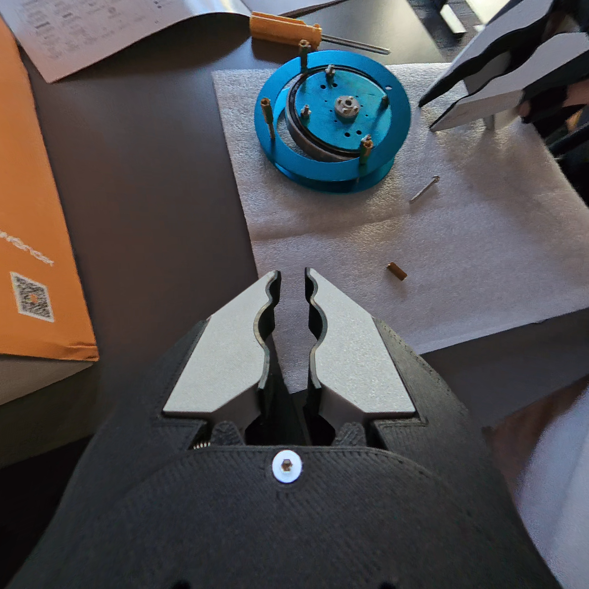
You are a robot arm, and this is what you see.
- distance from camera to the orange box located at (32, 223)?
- Around 13 cm.
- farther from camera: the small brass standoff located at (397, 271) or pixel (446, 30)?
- Pixel (446, 30).
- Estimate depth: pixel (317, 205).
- Around 19 cm.
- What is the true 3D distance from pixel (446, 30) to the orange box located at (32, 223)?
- Around 234 cm.
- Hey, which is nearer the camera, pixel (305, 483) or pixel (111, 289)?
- Pixel (305, 483).
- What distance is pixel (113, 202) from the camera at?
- Around 18 cm.
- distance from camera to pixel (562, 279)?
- Around 20 cm.
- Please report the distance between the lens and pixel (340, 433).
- Around 6 cm.
